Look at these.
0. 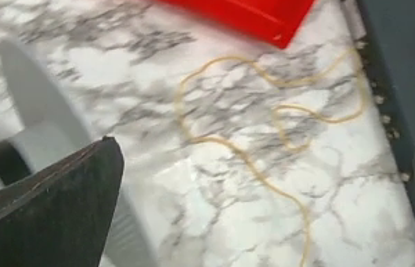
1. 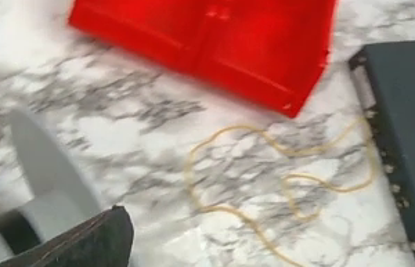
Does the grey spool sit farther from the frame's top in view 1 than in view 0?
Yes
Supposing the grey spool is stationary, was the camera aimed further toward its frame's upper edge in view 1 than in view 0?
Yes
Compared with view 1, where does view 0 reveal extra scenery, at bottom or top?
Bottom
